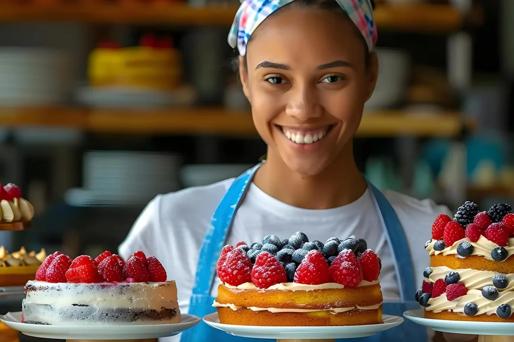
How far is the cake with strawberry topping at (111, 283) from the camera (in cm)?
151.0
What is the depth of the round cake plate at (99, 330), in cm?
146.9
